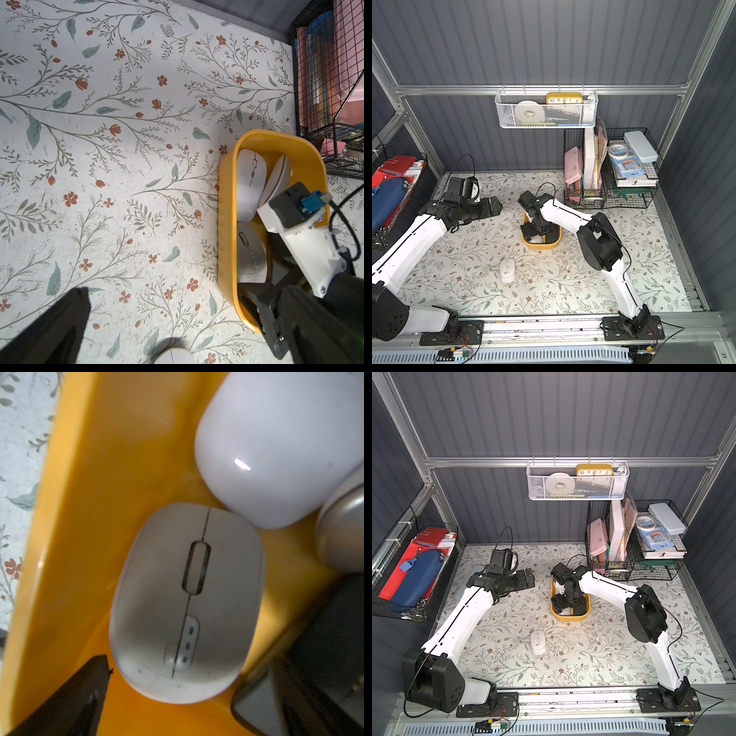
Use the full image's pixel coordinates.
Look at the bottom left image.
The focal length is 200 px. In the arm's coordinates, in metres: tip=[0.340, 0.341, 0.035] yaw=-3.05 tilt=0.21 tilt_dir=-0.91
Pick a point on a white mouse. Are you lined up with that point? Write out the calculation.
White mouse: at (303, 441)
Spot straight below the gripper: (192, 666)
Offset right in the picture ≈ 0.036 m
Offset up in the picture ≈ 0.088 m
Picture right, in the arm's axes = (cos(yaw), sin(yaw)) = (cos(-3.05), sin(-3.05)) = (-0.996, -0.091)
Picture up, in the arm's axes = (-sin(yaw), cos(yaw)) = (0.091, -0.996)
Move = offset right · picture right + offset up · picture up = 0.036 · (-0.996, -0.091) + 0.088 · (0.091, -0.996) = (-0.028, -0.091) m
Target = tip + move = (0.340, 0.341) + (-0.028, -0.091) = (0.312, 0.250) m
Length of the move = √((-0.028)² + (-0.091)²) = 0.095 m
Lined up (within 0.02 m)? 0.095 ≥ 0.02, so no
